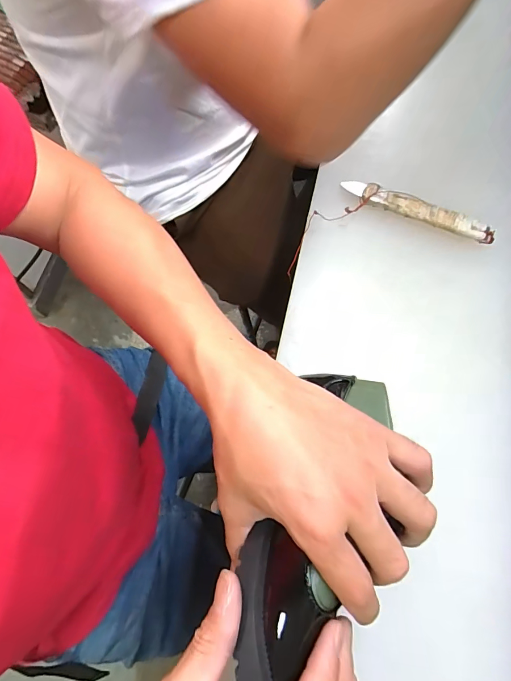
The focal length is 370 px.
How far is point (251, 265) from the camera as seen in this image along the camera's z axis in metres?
0.607

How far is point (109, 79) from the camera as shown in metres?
0.423

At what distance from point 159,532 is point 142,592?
0.063m

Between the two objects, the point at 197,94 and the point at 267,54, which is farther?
the point at 197,94

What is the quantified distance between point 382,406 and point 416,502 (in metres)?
0.074

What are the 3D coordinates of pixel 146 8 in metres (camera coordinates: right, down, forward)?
(-0.081, -0.247, 0.273)

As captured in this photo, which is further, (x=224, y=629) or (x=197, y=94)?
(x=197, y=94)

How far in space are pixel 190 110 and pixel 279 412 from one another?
455mm

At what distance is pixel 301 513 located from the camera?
7.81 inches

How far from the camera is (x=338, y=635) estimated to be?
20.5 cm

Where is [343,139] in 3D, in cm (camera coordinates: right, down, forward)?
(7.7, -17.6, 32.2)

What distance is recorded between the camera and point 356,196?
41.9cm

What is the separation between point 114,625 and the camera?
0.417 m

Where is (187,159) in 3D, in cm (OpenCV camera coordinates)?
(-10.0, -26.6, 53.9)

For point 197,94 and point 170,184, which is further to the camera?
point 170,184

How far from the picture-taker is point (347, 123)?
0.315m

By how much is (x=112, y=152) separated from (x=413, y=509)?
553 mm

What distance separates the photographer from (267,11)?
23.3 centimetres

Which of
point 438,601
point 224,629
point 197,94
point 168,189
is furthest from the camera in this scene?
point 168,189

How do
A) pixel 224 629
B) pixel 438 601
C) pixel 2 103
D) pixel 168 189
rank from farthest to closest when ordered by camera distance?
pixel 168 189 → pixel 438 601 → pixel 2 103 → pixel 224 629

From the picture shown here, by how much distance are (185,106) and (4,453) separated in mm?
466

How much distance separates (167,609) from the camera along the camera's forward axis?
42.5 cm

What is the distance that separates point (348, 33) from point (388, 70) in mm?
43
